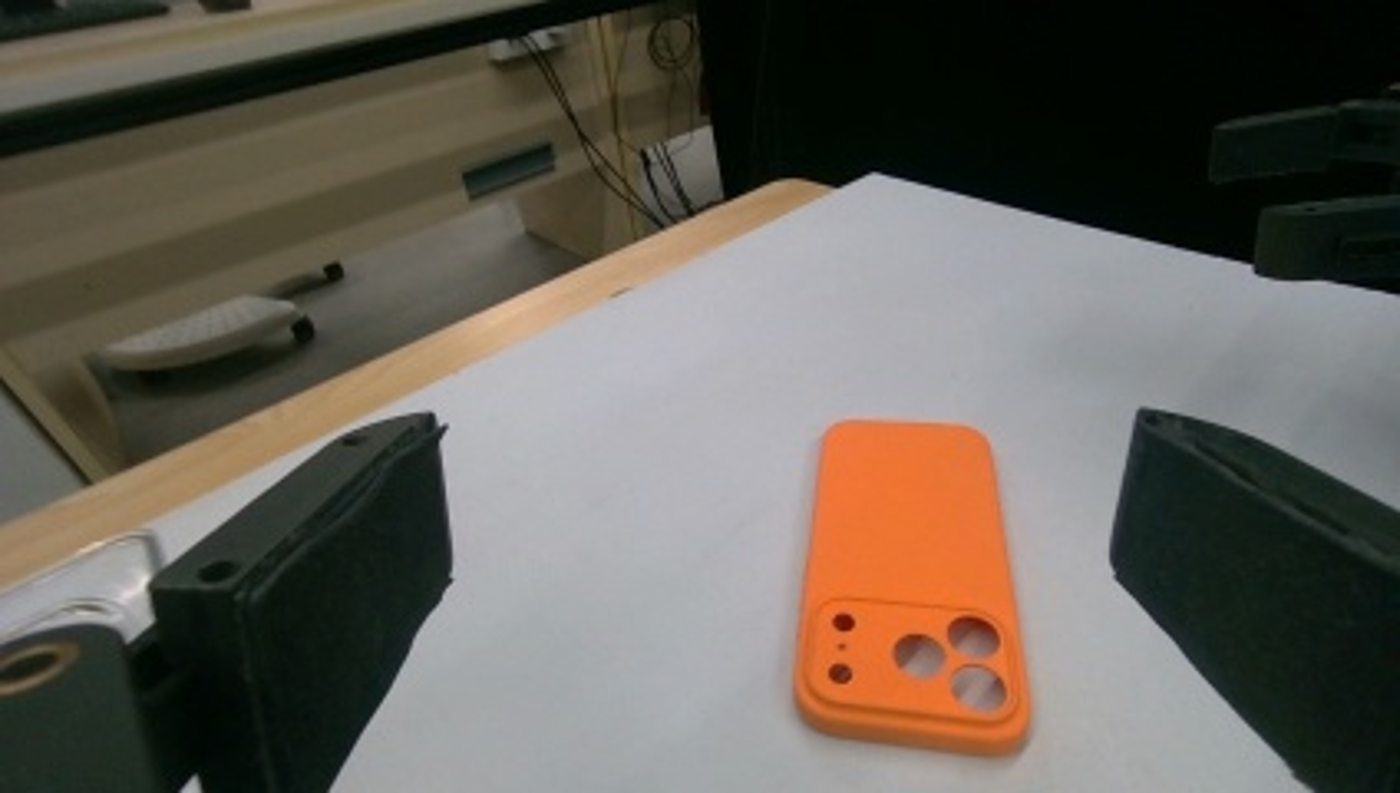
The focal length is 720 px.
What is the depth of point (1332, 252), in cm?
21.7
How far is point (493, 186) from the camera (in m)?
1.53
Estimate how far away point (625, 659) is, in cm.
26.5
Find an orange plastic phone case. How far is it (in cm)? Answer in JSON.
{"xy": [912, 669], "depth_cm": 24.5}
